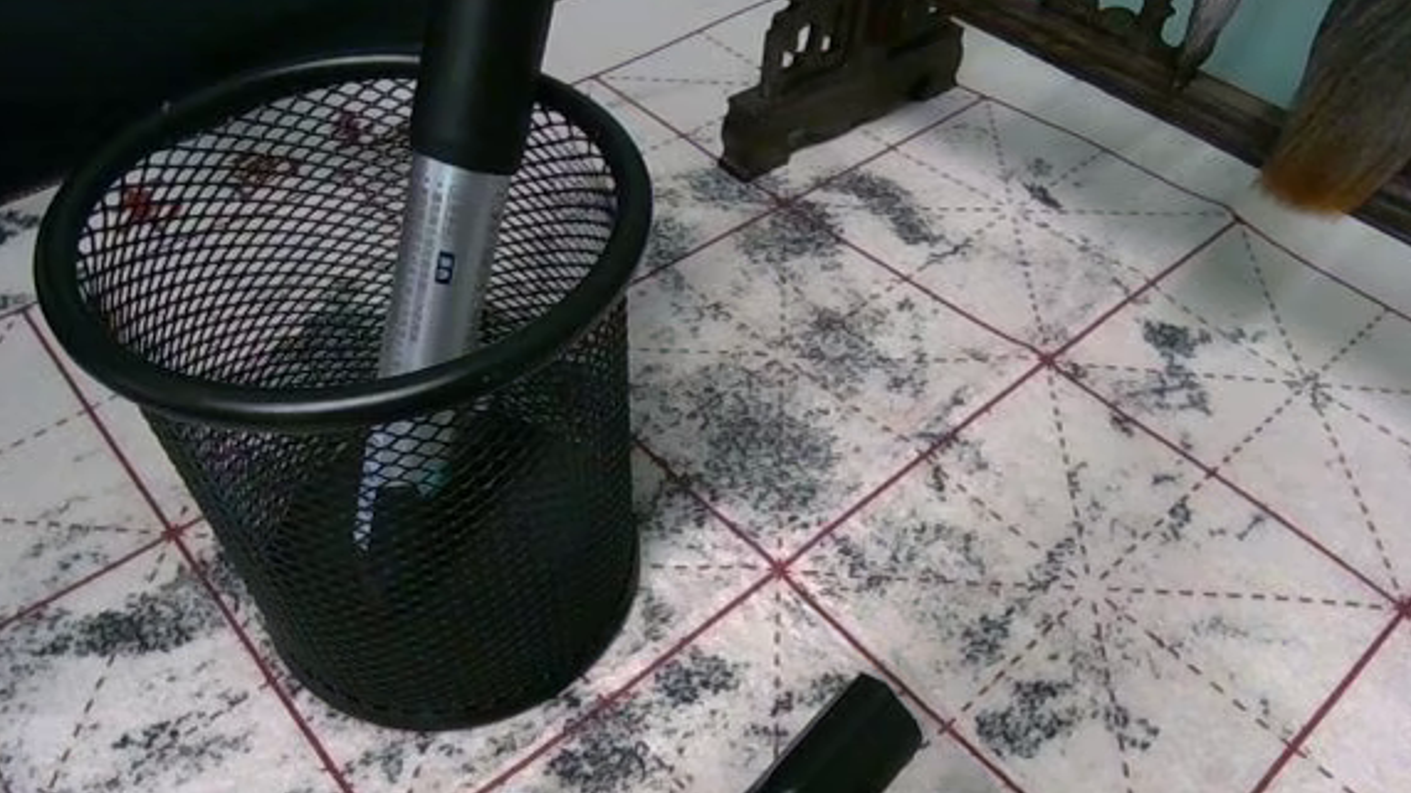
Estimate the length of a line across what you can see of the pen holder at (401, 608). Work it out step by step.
Physical span ≈ 12.1 cm
Edges: (326, 700), (348, 58)
Apparent span = √((348 - 326)² + (700 - 58)²) = 642 px
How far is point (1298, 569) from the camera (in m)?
0.222
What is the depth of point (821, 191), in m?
0.308
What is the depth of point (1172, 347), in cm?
26.5
